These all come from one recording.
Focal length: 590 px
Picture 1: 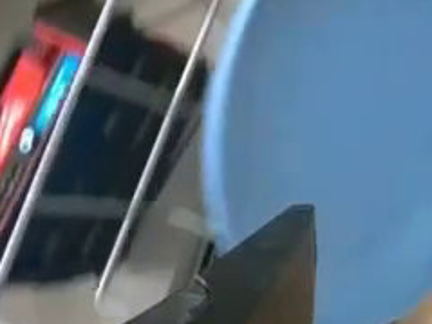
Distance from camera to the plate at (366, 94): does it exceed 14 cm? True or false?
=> True.
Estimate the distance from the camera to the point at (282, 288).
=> Approximately 8 cm.
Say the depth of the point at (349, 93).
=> Approximately 22 cm.
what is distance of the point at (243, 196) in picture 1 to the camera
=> Approximately 19 cm.
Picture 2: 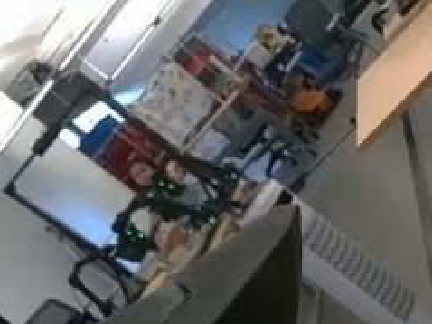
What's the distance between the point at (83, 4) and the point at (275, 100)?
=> Approximately 159 cm.
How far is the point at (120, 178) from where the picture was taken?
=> Approximately 418 cm.
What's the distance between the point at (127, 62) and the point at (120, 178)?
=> Approximately 108 cm.
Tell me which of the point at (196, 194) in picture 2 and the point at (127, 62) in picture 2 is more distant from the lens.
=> The point at (127, 62) in picture 2.
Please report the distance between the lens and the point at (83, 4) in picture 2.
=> Approximately 467 cm.
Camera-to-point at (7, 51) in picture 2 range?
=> Approximately 462 cm.
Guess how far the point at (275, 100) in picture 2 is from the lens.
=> Approximately 478 cm.
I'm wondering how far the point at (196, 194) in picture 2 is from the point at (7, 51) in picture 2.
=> Approximately 187 cm.
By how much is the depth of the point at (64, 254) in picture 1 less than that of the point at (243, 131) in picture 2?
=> 361 cm.
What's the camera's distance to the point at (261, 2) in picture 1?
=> Approximately 18 cm.
